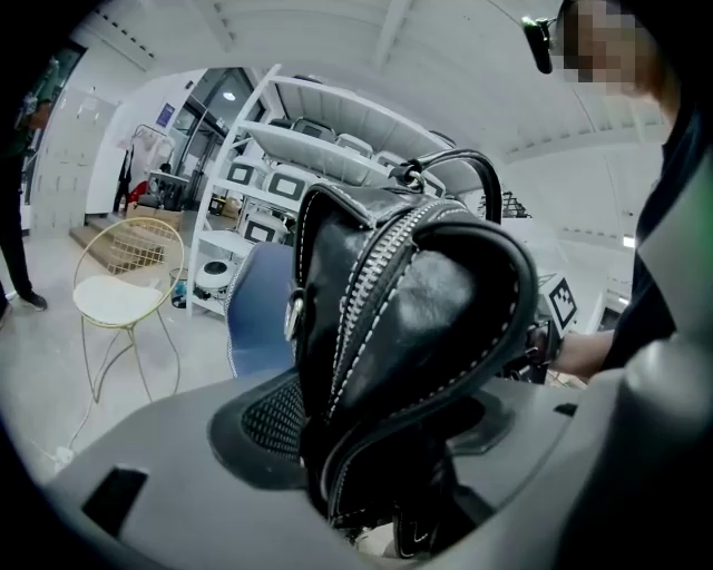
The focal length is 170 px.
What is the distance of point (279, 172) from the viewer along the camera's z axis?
0.937m

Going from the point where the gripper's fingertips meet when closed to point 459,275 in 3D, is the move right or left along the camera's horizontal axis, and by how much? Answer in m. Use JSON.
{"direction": "right", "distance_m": 0.037}

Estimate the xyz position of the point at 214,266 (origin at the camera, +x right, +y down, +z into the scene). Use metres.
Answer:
(-1.108, -0.138, 1.055)

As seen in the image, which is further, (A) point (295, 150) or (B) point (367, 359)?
(A) point (295, 150)

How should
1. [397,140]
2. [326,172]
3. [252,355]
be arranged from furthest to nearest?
[326,172]
[397,140]
[252,355]

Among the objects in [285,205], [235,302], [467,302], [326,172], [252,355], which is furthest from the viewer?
[326,172]

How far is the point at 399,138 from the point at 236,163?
1225mm

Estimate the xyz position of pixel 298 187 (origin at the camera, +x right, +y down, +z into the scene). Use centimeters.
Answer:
(-40.3, -64.4, 98.8)

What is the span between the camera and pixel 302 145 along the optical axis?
87.7 cm

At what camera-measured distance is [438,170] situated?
3.898ft

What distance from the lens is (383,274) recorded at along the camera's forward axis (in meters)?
0.077

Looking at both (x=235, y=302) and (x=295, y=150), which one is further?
(x=295, y=150)

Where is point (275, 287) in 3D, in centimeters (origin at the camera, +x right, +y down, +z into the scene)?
(-30.2, 1.2, 57.4)

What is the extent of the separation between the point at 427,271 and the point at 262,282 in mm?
572

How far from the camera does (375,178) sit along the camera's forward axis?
1.117 meters

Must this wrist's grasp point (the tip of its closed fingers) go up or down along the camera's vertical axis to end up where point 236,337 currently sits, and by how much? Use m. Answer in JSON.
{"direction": "down", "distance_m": 0.130}

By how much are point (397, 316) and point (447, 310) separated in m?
0.022

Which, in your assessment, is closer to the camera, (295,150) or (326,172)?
(295,150)

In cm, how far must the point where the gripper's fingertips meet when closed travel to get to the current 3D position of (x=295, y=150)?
144.5

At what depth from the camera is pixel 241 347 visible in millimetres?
512

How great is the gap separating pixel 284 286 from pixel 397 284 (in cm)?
61.0

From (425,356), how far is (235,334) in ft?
2.046

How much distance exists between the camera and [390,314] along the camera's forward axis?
73 millimetres

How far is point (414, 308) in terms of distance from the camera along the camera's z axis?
0.230 feet

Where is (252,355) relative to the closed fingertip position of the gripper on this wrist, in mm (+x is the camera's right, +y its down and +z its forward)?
(-398, 208, 419)

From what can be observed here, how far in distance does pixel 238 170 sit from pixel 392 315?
1429 millimetres

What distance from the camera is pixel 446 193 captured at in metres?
1.288
